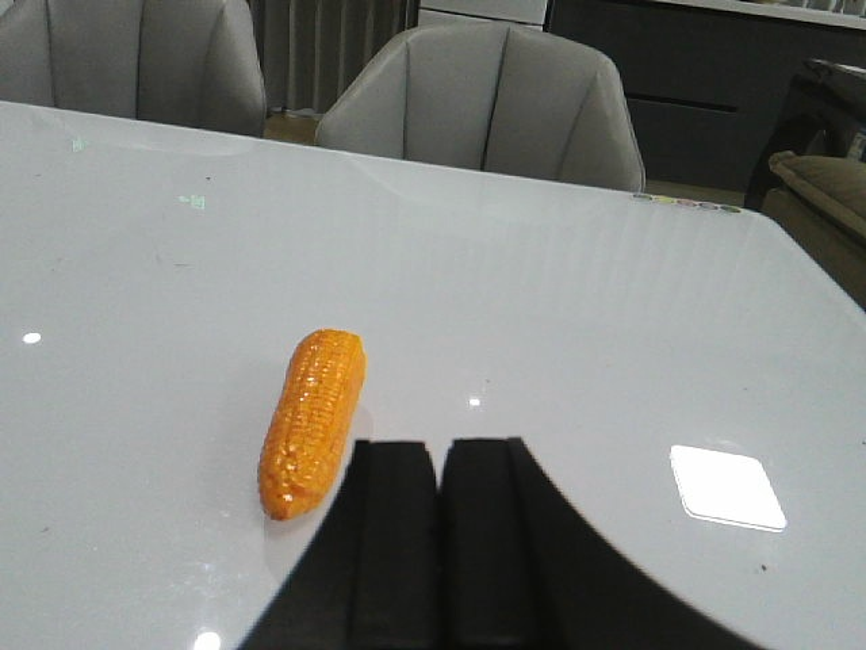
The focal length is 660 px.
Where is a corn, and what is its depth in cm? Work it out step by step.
Position in the image: (302, 452)
Endpoints: (273, 414), (345, 434)
Size in pixels = √((345 − 273)² + (434 − 414)²) = 75 px
Real size ≈ 3.8 cm
Depth = focal length × real size / size in pixels = 660 × 3.8 / 75 = 33.4 cm
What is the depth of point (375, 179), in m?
0.808
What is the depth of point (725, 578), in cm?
32.7
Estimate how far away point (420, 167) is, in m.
0.874
